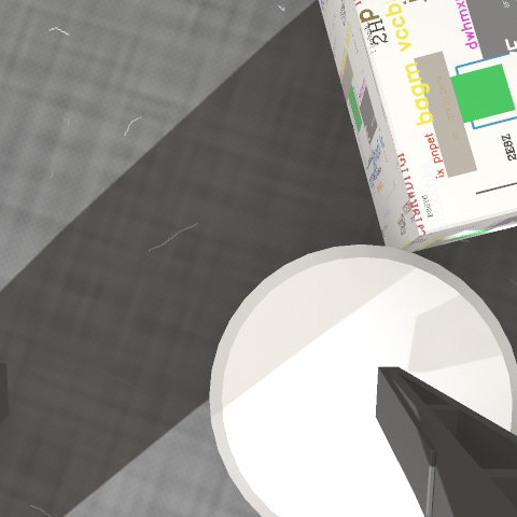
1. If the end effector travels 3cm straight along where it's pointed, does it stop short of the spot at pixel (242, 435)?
Nope
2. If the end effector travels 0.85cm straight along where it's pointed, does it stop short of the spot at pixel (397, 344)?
Yep
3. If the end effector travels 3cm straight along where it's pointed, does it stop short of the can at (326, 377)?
Nope
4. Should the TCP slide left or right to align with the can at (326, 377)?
Right!
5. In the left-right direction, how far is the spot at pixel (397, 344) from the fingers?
That's 5.4cm to the right.
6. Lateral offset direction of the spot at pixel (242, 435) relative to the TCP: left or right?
Right, no doubt.
